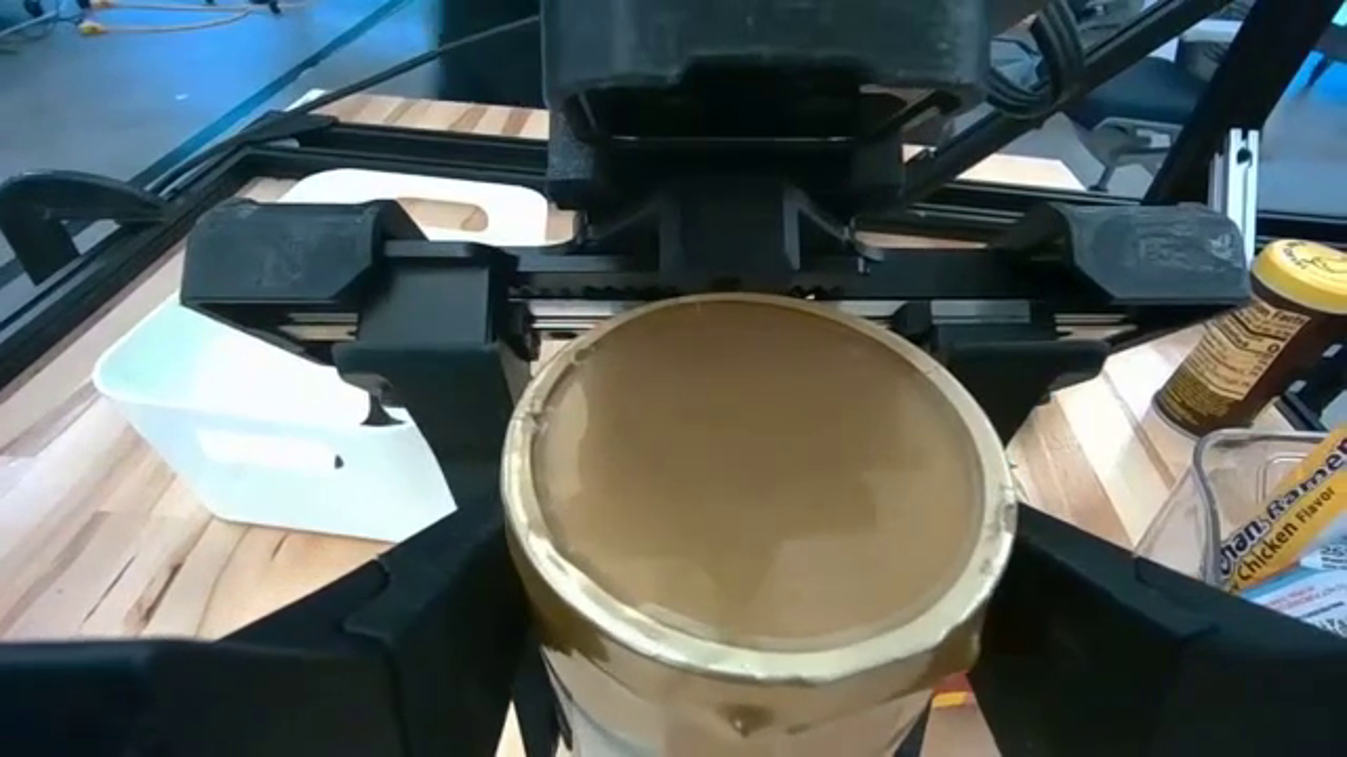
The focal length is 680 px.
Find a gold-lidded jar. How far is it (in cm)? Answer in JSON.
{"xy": [754, 476], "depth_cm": 8.4}
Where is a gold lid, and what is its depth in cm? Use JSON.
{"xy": [1297, 266], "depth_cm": 33.3}
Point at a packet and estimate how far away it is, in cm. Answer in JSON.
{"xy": [1297, 522], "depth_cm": 23.4}
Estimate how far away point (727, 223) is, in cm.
11.8
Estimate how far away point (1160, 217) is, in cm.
11.4
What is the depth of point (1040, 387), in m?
0.118
